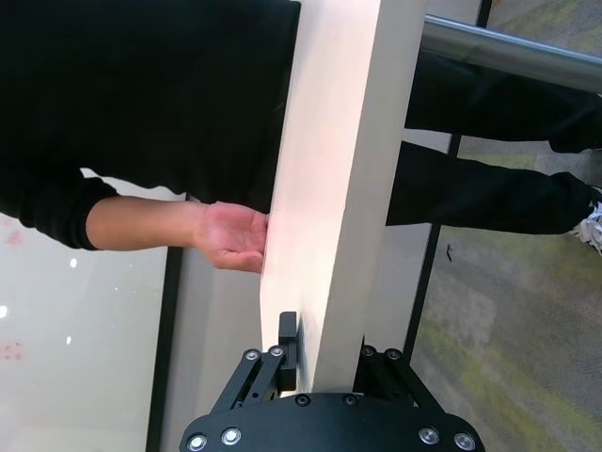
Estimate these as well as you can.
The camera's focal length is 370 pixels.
Question: How far away from the viewer does the surface at (211, 314) sit?
Answer: 1.44 meters.

Question: Depth estimate for the surface at (71, 237), please.
Answer: 0.56 meters.

Question: which one is more distant the surface at (22, 290) or the surface at (517, 427)
Answer: The surface at (22, 290).

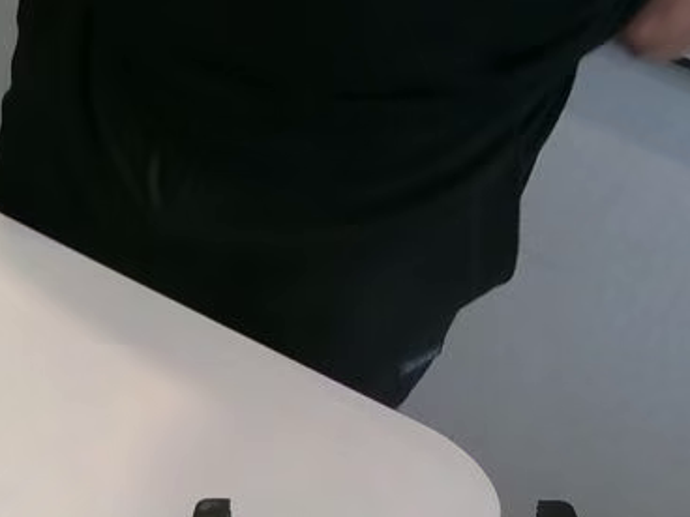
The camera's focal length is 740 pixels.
Question: How far away from the viewer does the surface at (531, 375) sit?
Answer: 1.32 meters.

Question: Depth estimate for the surface at (201, 141), please.
Answer: 0.48 meters.

Question: which one is more distant the surface at (535, 281) or the surface at (338, 257)
Answer: The surface at (535, 281).

